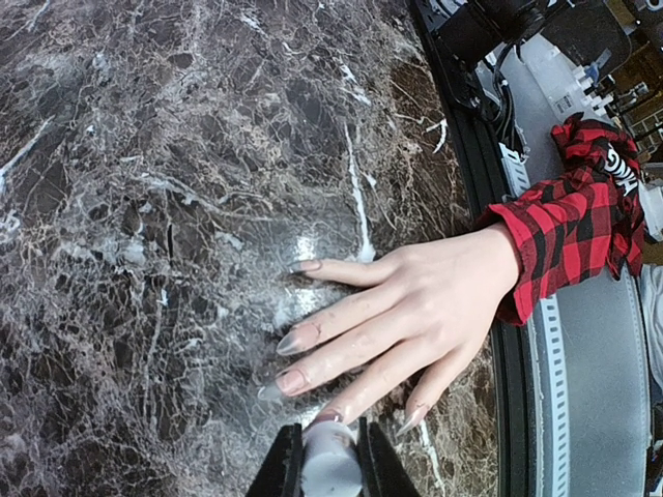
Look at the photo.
d(the surface at (203,94), the surface at (368,90)) (cm) = 13.8
distance between the surface at (370,47) and the surface at (460,187) (cm) = 15.9
nearest pick (the surface at (97,470), the surface at (370,47)) = surface at (97,470)
